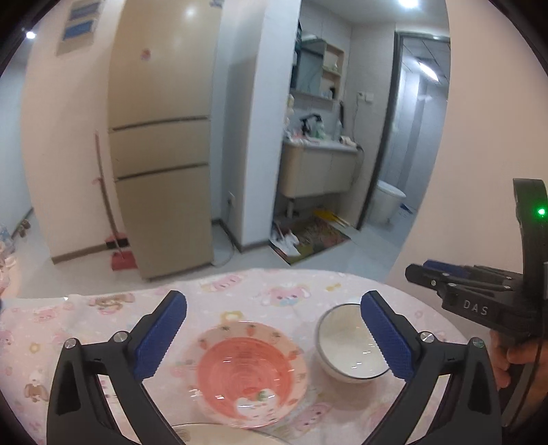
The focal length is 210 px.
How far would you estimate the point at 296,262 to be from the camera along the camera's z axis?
5.090 ft

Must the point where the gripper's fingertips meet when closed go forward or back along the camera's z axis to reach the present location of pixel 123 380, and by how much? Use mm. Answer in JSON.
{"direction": "back", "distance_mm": 90}

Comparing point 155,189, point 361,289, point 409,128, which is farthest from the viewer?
point 409,128

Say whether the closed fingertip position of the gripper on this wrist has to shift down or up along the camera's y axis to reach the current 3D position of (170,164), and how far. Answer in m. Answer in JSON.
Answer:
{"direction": "up", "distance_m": 0.364}

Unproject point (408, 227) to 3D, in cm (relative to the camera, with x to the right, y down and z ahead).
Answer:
(175.8, -4.7, 235.7)

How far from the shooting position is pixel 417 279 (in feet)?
0.53

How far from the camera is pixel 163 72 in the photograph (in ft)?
2.11

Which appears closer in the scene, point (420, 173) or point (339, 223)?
point (339, 223)

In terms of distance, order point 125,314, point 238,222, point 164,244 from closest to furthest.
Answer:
point 125,314 < point 164,244 < point 238,222

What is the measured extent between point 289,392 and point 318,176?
1568 mm

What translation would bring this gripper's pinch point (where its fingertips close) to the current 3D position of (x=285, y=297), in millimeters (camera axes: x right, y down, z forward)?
(20, 79, 219)

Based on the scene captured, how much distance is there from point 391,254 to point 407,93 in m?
2.46

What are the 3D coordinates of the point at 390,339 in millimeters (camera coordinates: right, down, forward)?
(51, 47, 73)

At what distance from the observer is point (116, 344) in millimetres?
56

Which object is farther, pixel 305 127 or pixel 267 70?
pixel 305 127

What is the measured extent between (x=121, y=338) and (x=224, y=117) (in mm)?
1620

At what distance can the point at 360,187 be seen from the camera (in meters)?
1.92

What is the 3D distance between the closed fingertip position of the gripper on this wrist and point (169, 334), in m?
0.07

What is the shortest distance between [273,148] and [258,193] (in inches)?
12.48

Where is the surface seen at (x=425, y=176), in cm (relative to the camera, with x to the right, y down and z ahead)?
(239.3, -87.0, 259.9)

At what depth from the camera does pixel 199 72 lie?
2.406 ft

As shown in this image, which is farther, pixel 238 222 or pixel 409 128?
pixel 409 128

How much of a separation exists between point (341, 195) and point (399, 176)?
4.898 feet

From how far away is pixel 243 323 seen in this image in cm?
22.1

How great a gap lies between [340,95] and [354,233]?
4.722 ft

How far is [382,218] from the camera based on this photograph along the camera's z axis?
7.373ft

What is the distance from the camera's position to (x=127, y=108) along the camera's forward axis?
64.8cm
